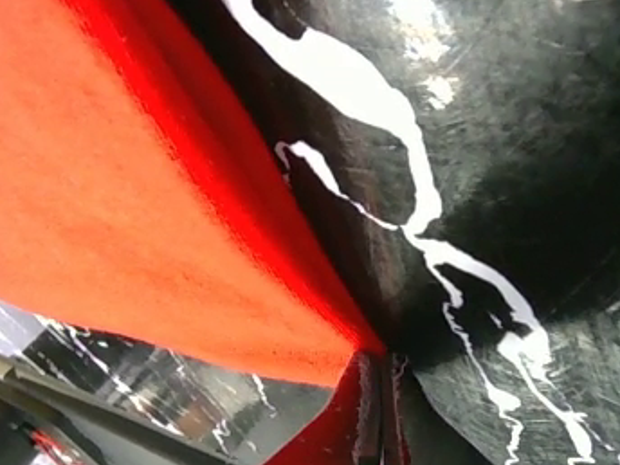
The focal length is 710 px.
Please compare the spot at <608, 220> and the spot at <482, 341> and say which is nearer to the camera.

The spot at <608, 220>

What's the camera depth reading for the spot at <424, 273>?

0.120 m

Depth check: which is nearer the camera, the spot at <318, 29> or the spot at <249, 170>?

The spot at <318, 29>

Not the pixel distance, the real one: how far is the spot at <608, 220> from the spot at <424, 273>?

0.038 m

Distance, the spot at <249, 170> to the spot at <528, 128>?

0.048 m

